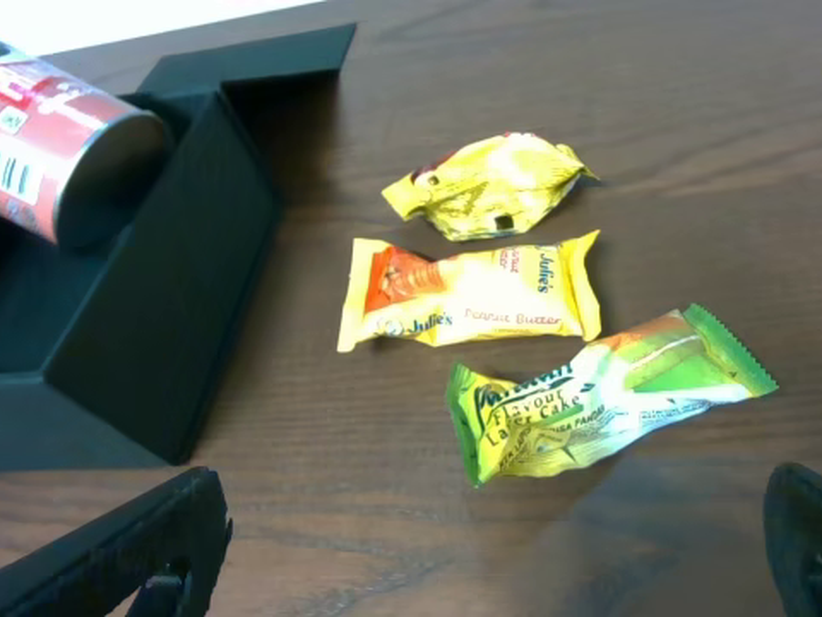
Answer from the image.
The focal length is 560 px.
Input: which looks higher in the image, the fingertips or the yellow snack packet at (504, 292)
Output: the yellow snack packet at (504, 292)
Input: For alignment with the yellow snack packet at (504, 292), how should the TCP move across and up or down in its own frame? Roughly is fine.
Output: 1 centimetre right and 3 centimetres down
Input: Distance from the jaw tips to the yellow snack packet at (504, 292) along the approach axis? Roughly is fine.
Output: 16 centimetres
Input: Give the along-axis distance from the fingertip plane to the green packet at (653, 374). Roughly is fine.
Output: 11 centimetres
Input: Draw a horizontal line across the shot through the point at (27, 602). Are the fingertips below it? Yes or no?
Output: no
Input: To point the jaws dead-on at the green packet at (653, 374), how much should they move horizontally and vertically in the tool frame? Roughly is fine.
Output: 6 centimetres right, 4 centimetres down
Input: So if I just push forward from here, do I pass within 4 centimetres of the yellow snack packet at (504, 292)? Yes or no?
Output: yes
